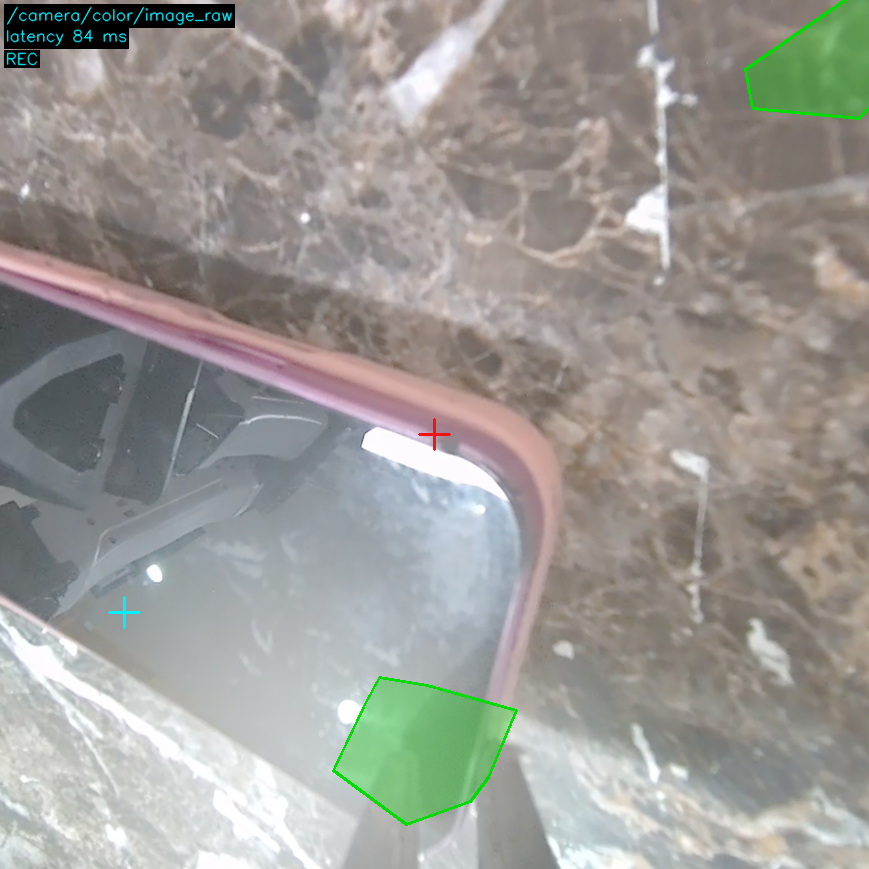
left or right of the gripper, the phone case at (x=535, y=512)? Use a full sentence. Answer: From the hand's current position, the phone case at (x=535, y=512) is to the right.
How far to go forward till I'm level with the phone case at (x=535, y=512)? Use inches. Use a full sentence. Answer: For the fingertips to be even with the phone case at (x=535, y=512), the arm must advance 0.2 in.
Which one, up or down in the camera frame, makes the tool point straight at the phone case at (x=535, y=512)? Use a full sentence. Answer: To point straight at the phone case at (x=535, y=512), the robot's hand shifts in its camera picture up.
